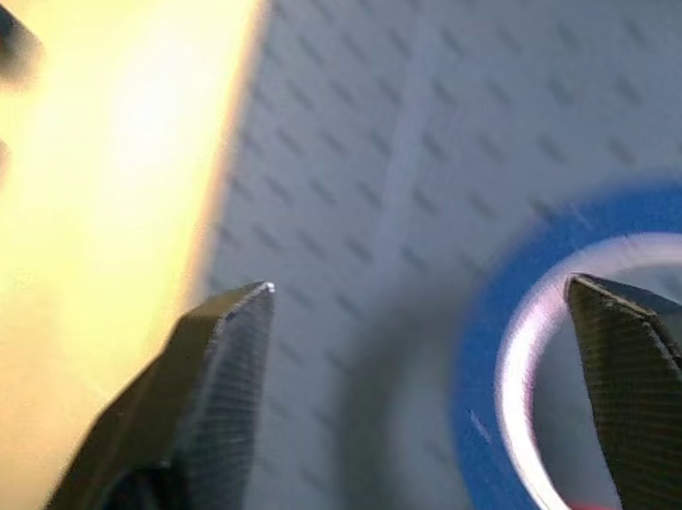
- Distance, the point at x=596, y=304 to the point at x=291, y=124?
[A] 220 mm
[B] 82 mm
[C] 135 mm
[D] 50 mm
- [A] 220 mm
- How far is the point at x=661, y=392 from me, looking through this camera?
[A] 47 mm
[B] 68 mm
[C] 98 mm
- [B] 68 mm
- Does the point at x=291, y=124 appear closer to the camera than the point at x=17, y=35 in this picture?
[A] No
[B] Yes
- [A] No
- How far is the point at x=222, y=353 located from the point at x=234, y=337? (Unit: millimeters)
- 5 mm
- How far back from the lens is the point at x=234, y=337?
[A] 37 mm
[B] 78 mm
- [B] 78 mm
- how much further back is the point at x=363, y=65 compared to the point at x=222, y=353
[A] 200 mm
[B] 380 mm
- [A] 200 mm
